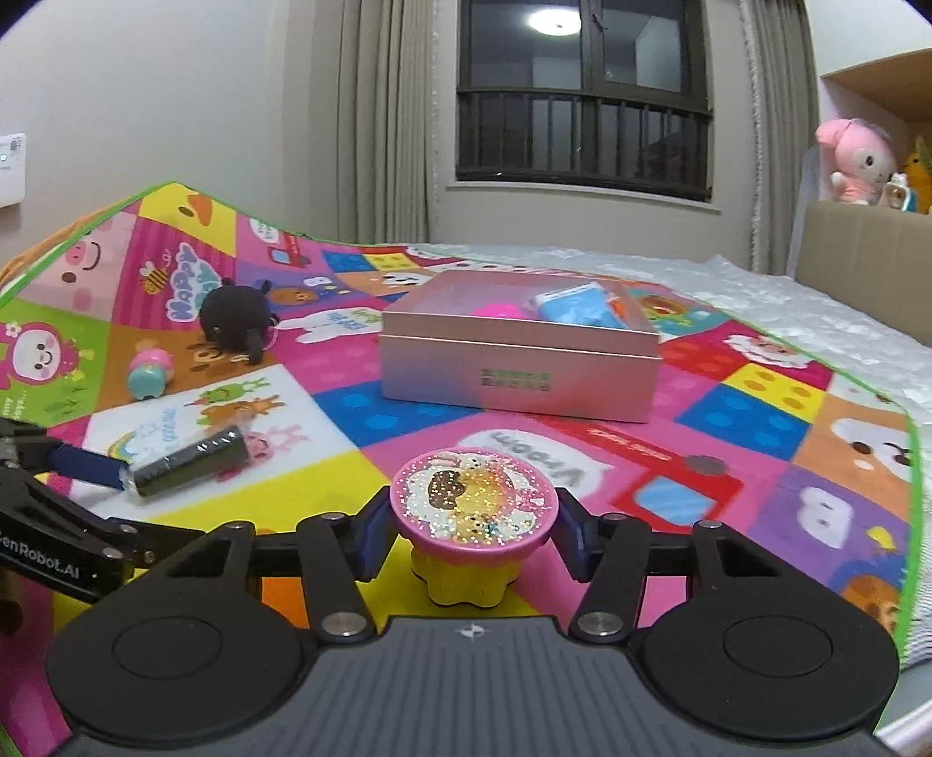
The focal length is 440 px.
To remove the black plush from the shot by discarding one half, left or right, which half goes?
Left

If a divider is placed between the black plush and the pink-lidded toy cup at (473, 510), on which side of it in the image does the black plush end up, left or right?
Left

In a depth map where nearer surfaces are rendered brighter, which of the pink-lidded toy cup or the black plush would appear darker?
The black plush

